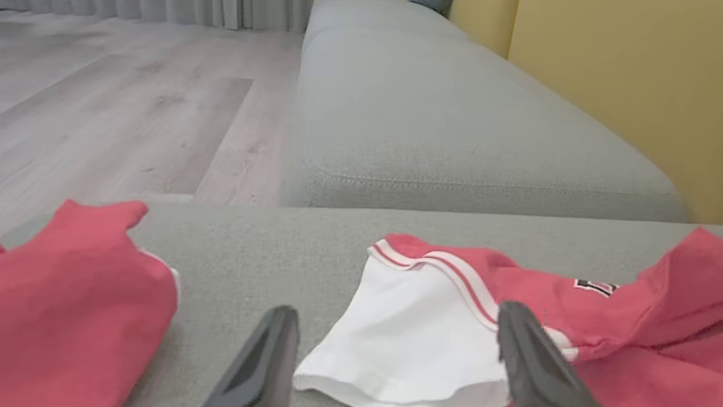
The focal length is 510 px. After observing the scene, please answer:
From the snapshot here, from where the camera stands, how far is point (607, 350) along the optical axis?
0.803 ft

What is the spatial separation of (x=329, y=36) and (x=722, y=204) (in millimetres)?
1060

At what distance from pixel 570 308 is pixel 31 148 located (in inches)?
64.40

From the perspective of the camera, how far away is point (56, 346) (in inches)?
9.14

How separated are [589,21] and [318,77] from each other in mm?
605

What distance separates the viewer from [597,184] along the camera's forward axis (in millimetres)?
674

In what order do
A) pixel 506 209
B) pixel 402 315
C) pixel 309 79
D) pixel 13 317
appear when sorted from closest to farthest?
1. pixel 13 317
2. pixel 402 315
3. pixel 506 209
4. pixel 309 79

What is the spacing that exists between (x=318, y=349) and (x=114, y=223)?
0.121 m

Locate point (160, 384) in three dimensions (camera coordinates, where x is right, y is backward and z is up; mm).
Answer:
(-104, -257, -93)

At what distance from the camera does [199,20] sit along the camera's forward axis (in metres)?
3.647

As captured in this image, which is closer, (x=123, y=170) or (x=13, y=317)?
(x=13, y=317)

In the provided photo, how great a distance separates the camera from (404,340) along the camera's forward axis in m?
0.276

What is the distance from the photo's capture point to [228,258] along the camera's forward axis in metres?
0.375

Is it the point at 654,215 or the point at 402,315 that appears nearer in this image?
the point at 402,315

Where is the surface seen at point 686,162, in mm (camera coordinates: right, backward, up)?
(499, -756, 66)

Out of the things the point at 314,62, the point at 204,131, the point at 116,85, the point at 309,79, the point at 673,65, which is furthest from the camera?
the point at 116,85

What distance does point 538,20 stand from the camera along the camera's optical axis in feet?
4.637

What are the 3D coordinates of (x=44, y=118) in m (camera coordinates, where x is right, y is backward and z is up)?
(-1.030, -1.748, 0.272)

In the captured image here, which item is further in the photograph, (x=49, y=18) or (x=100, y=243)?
(x=49, y=18)

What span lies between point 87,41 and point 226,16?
1023mm

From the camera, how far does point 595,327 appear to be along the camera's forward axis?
0.263 metres

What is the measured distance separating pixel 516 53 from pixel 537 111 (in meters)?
0.769

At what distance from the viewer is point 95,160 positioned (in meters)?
1.477
